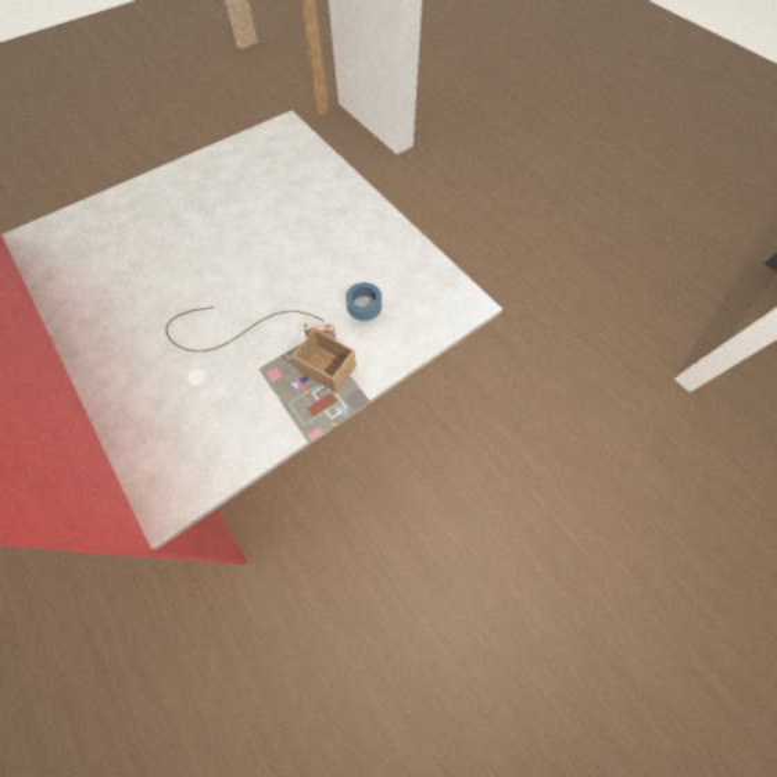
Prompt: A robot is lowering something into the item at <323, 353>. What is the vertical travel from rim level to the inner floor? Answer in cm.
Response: 9.0

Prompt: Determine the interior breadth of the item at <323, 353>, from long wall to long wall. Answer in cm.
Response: 9.6

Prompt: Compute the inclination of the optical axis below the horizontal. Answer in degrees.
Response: 65

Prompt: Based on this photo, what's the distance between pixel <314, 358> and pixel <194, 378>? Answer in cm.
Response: 34.9

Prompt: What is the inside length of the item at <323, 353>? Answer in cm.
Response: 12.9

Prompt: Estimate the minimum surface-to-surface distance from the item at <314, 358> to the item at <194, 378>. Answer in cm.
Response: 26.5

